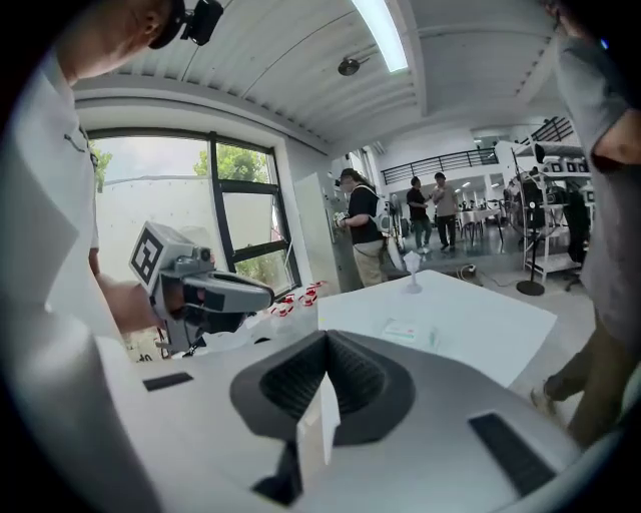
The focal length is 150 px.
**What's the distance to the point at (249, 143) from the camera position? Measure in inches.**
About 67.5 inches.

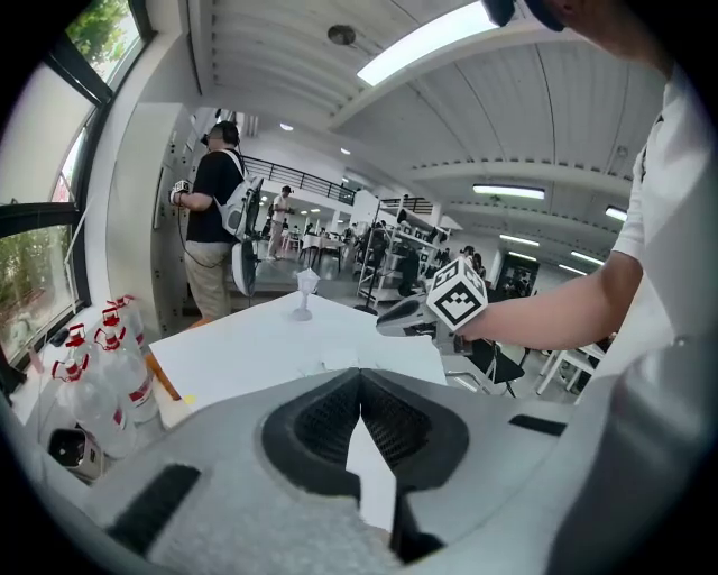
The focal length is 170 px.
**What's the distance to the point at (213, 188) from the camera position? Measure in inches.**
About 29.6 inches.

